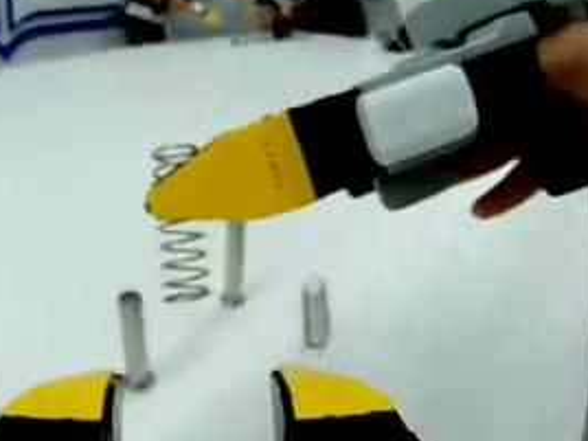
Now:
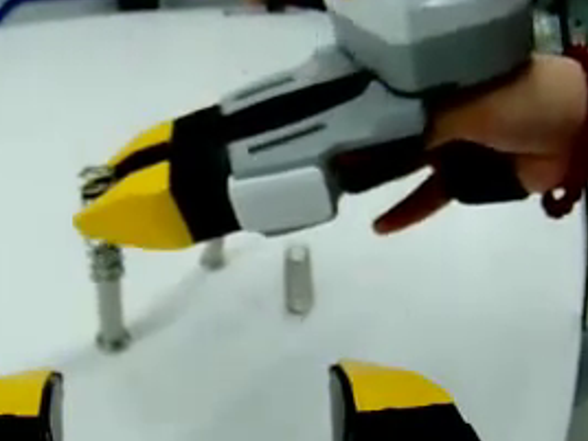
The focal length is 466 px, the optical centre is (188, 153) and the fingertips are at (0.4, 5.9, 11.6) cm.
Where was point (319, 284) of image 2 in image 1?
[335, 316]
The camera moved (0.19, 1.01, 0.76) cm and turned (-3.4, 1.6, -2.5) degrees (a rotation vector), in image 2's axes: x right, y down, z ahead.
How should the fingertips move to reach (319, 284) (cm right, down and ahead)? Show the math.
Same point in image 1: (335, 316)
Lens distortion: too large to triangulate
Depth ≈ 26.4 cm
Right of the camera ≈ 7.9 cm
Down from the camera ≈ 7.9 cm
From the fingertips = (right, down, depth) − fingertips = (7.9, 7.9, 26.4) − (0.4, 5.9, 11.6) = (7.5, 2.0, 14.8) cm
Between the fingers? no
